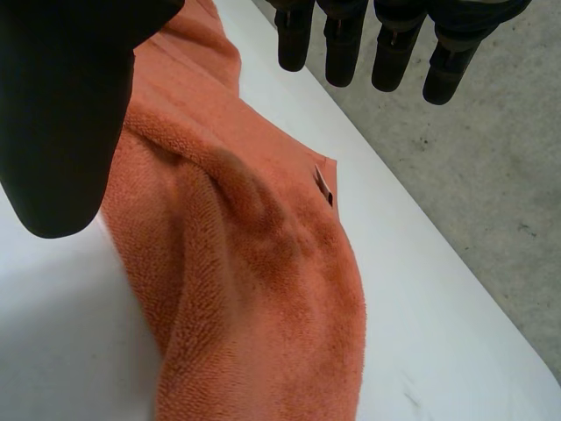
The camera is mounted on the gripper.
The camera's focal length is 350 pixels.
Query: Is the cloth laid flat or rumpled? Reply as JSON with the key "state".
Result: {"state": "rumpled"}
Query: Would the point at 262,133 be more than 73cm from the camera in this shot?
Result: Nope.
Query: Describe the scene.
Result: An orange terry towel lies rumpled on a white surface, with a small tag at its edge. Black gripper fingers reach in from the top and left of the view. A grey, concrete-like floor is visible beyond the edge of the white surface.
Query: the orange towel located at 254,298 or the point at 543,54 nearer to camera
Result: orange towel located at 254,298
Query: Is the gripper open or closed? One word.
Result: Open
